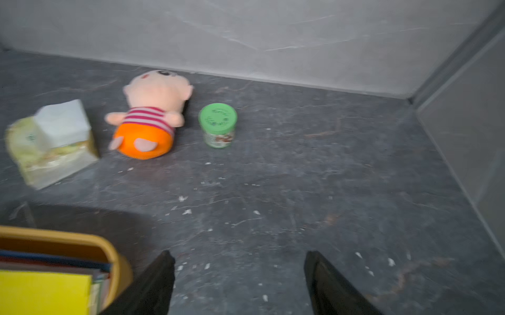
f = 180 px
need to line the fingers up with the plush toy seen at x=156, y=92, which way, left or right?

I'm going with left.

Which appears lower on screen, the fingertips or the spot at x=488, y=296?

In the 2D image, the spot at x=488, y=296 appears lower than the fingertips.

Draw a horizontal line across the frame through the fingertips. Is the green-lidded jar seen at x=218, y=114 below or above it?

The green-lidded jar seen at x=218, y=114 appears above the fingertips in the frame.

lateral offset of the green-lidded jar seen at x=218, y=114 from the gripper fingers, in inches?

That's 2.0 inches left.

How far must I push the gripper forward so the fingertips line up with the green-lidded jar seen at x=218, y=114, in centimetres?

Approx. 26.6 centimetres.

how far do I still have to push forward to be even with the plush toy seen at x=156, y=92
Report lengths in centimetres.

25.6 centimetres forward.

